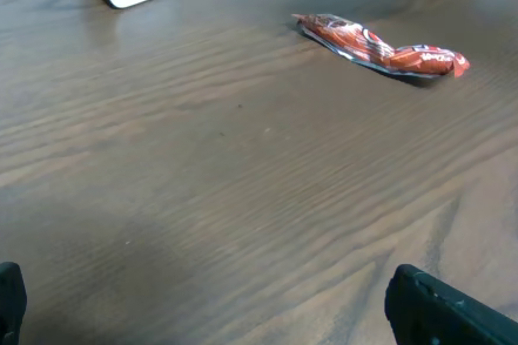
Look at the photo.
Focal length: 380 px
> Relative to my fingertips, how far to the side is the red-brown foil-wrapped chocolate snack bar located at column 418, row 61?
19.9cm right
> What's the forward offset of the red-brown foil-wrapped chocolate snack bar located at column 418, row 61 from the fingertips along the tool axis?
Around 28.1cm
